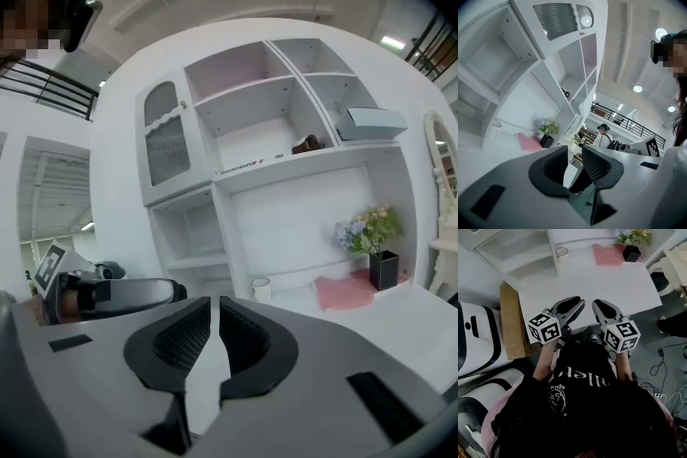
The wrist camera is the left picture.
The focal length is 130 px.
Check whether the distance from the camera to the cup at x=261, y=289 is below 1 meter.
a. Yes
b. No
a
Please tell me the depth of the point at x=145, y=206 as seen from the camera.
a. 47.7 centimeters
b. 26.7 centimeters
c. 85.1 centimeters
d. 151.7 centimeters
a
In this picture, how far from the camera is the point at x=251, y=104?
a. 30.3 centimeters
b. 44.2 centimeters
b
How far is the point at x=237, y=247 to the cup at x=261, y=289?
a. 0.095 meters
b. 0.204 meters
b
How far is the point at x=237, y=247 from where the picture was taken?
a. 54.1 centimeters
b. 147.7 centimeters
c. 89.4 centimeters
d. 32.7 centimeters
a
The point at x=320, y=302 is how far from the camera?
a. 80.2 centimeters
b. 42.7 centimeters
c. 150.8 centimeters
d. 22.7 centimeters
b
